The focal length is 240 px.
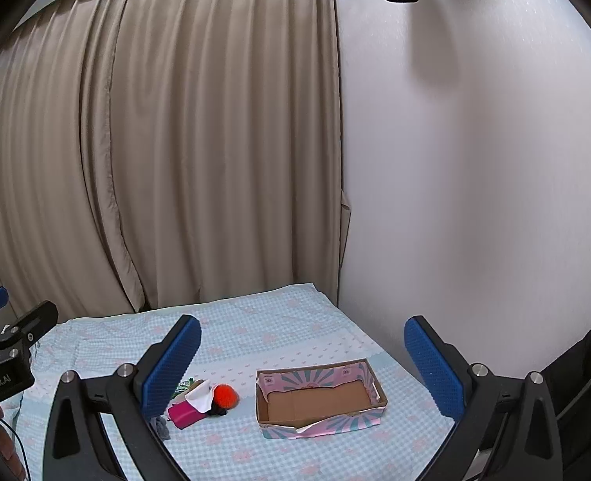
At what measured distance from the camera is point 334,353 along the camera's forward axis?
79.3 cm

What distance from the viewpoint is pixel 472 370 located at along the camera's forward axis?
6.0 cm

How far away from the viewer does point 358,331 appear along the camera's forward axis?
894mm

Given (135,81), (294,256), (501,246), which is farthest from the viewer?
(294,256)

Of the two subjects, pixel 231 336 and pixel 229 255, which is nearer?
pixel 231 336

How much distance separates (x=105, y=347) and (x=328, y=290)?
1179mm

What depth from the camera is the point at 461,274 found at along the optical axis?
0.585 metres

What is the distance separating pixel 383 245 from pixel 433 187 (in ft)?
1.134

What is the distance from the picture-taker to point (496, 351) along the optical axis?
0.452m

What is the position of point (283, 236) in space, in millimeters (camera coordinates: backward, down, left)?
(-1181, -19, 60)

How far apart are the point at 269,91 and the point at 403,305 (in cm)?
102.6

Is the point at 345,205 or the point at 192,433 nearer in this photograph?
the point at 192,433

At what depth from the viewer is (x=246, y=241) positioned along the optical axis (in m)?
1.110

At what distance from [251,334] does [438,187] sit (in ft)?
2.765

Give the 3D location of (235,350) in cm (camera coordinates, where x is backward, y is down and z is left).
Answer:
(-80.0, 39.9, 22.3)

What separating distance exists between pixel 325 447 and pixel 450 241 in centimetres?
67.7

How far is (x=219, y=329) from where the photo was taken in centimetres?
90.3

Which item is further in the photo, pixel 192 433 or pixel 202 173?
pixel 202 173

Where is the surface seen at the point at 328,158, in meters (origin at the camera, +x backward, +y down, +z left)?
(-1.077, -0.380, -0.151)

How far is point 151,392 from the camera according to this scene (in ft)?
0.196

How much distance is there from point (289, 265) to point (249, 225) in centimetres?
30.6

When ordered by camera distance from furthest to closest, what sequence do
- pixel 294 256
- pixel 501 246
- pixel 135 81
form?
pixel 294 256
pixel 135 81
pixel 501 246

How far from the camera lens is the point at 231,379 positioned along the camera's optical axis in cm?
67.5
